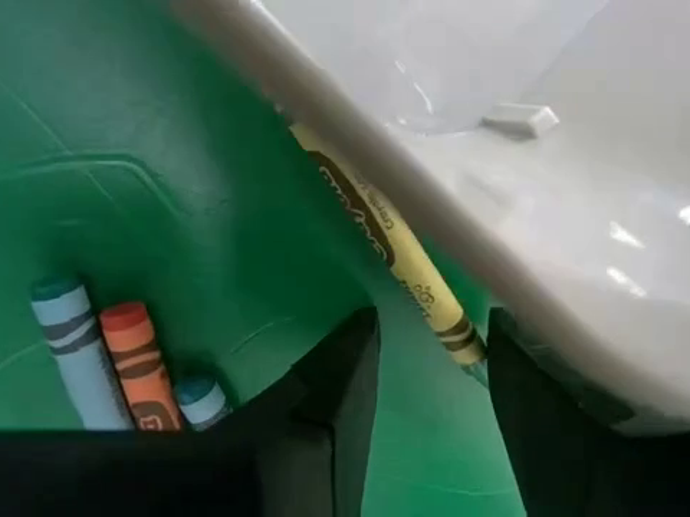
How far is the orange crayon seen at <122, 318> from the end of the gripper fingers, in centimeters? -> About 6.8 centimeters
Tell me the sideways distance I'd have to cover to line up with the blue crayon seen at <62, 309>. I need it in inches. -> Left 3.0 inches
